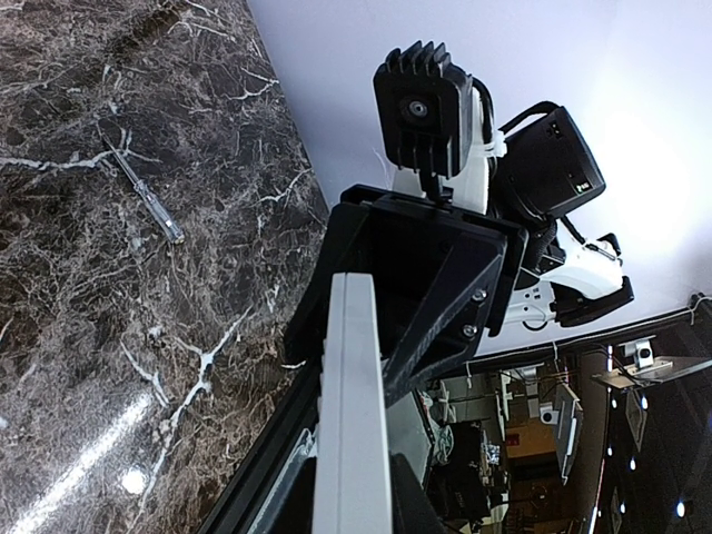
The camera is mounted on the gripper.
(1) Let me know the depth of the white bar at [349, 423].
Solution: Approximately 8.1 centimetres.
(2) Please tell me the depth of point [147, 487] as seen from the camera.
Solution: I'd say 25.0 centimetres.
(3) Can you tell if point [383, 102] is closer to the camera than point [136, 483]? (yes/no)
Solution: yes
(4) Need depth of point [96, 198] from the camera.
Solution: Its depth is about 27.3 centimetres.
